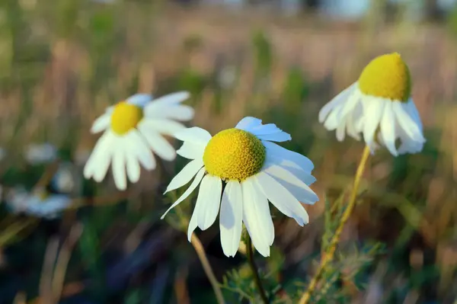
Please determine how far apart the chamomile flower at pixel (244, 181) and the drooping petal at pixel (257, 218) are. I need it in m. 0.007
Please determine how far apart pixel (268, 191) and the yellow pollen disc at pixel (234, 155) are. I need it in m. 0.007
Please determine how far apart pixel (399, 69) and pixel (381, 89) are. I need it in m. 0.004
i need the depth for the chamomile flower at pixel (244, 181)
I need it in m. 0.117
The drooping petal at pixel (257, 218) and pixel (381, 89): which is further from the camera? pixel (381, 89)
